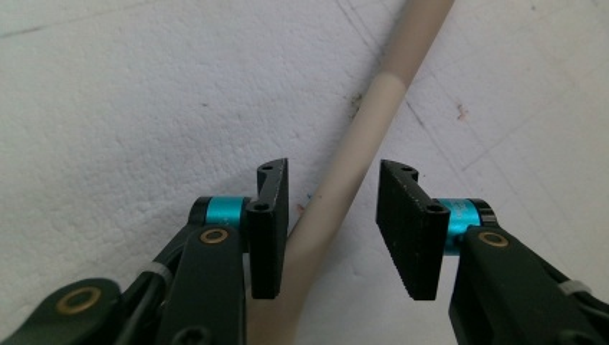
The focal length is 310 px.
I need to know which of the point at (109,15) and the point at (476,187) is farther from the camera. the point at (476,187)
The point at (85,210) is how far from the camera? 9.9 cm
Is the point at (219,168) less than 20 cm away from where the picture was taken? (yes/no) yes
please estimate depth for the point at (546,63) 19.6 cm
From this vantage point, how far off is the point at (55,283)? 9.1 cm
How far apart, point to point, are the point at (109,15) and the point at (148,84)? 3.3 cm
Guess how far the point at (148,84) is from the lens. 11.6 cm
